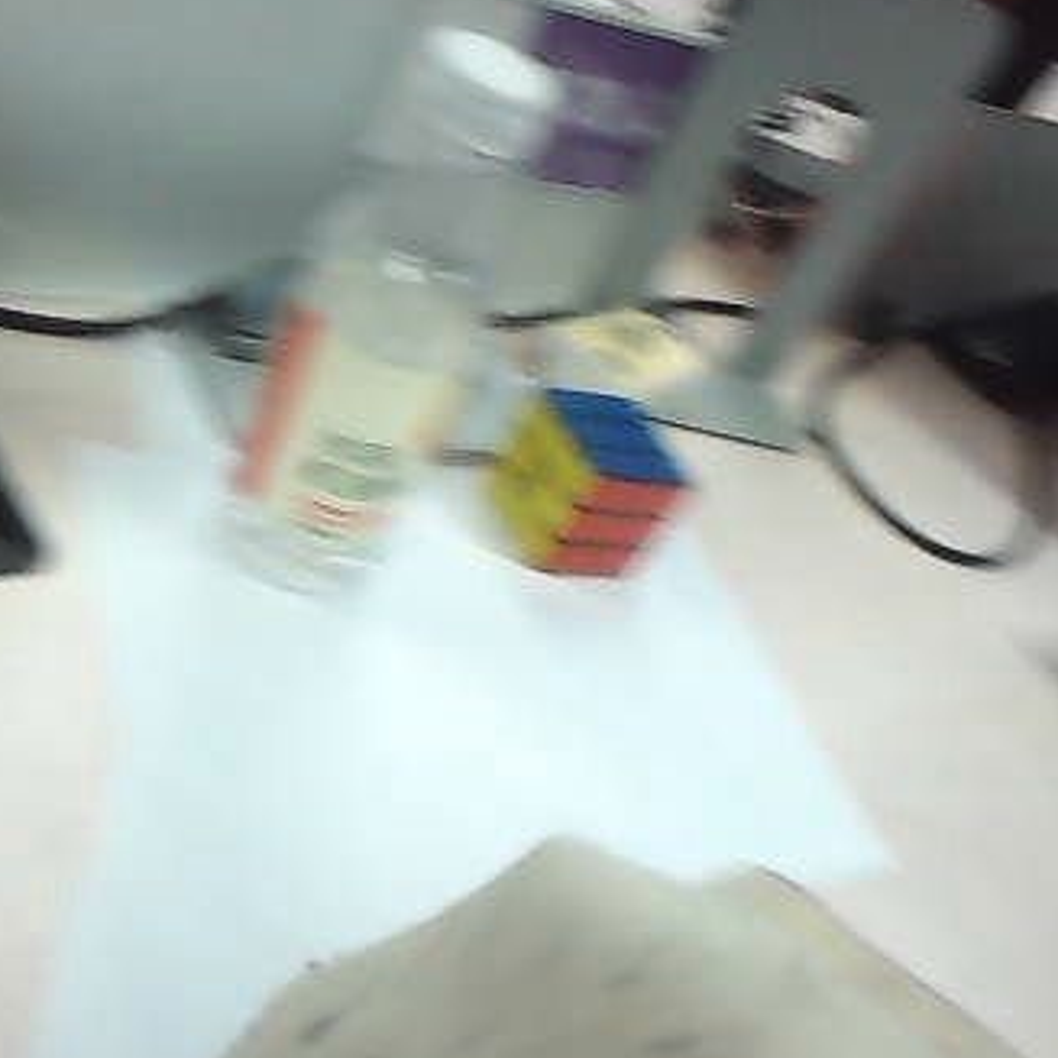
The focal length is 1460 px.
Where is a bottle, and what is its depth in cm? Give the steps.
Location: (383, 315)
Endpoints: (295, 582), (478, 36)
Apparent size = √((478 - 295)² + (582 - 36)²) = 576 px
Physical size ≈ 20.3 cm
Depth = focal length × physical size / apparent size = 1460 × 20.3 / 576 = 51.5 cm
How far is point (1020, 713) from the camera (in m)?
0.739
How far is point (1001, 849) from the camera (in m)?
0.647
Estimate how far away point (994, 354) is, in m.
1.033
